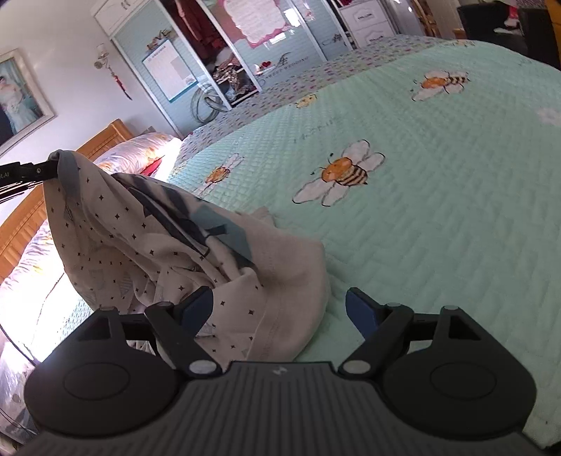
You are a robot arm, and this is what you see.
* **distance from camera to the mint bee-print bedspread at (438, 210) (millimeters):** 212
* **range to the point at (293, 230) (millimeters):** 312
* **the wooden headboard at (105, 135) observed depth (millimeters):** 1661
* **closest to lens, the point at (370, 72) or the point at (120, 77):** point at (370, 72)
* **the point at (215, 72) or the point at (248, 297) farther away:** point at (215, 72)
